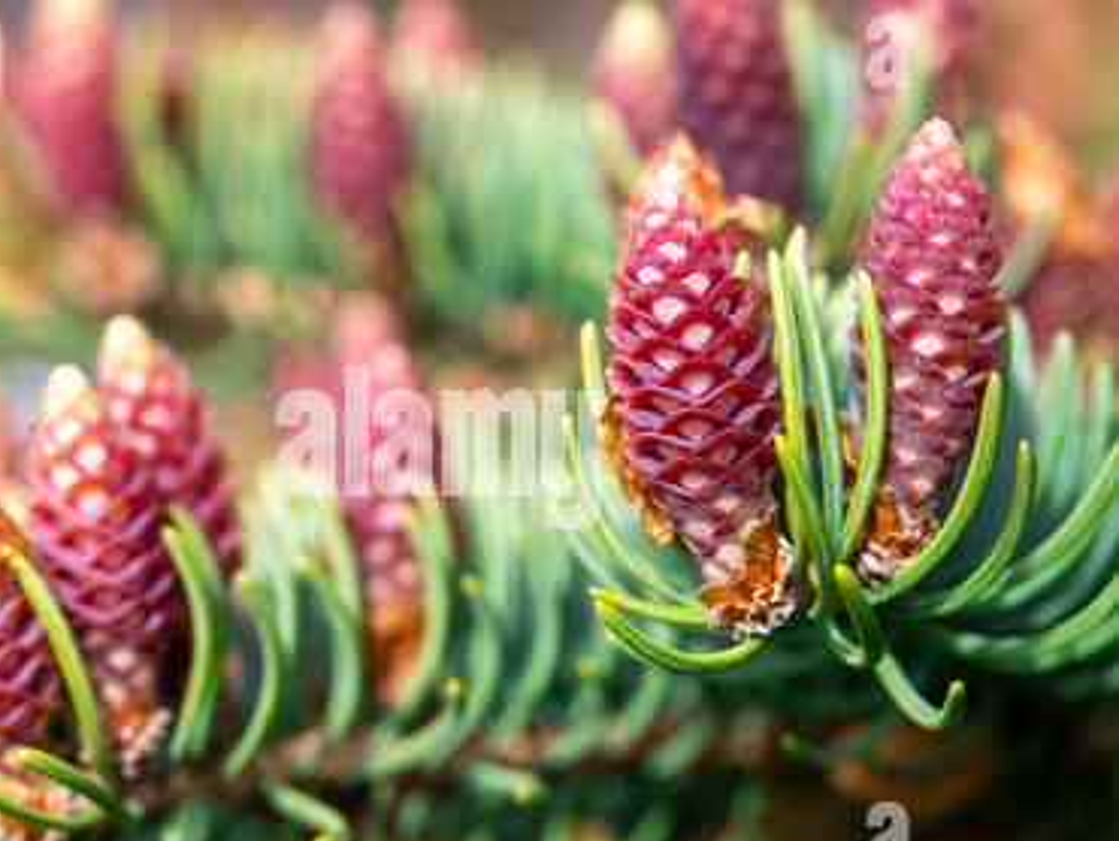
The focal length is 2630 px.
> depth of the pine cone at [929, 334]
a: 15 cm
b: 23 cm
a: 15 cm
